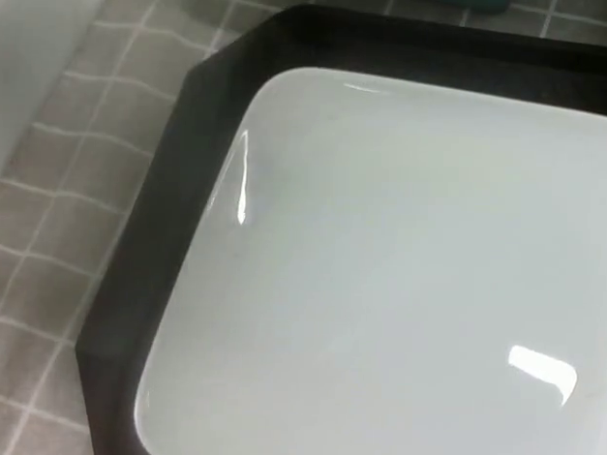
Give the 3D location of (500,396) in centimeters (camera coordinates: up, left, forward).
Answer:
(-8.2, -9.5, 41.7)

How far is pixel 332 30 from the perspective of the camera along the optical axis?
1.751 feet

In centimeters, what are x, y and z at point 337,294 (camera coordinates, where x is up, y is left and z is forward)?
(-3.5, -1.8, 46.3)

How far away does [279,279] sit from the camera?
0.48 m

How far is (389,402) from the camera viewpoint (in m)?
0.43

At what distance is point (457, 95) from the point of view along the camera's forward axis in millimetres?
481

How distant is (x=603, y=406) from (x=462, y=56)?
0.711 ft

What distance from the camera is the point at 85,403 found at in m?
0.48

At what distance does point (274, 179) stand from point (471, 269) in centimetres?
12.3

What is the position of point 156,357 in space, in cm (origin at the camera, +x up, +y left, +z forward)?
(-6.6, 7.4, 46.0)

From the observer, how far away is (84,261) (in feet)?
1.70

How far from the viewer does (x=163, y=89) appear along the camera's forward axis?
0.55 m

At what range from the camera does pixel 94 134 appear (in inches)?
21.62

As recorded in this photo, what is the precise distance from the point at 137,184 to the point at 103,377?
123mm

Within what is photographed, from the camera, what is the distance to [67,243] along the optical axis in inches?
20.65

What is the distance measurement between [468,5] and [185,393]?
0.900 feet

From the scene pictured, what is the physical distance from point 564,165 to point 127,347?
24.4 centimetres

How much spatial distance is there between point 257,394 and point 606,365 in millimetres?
175
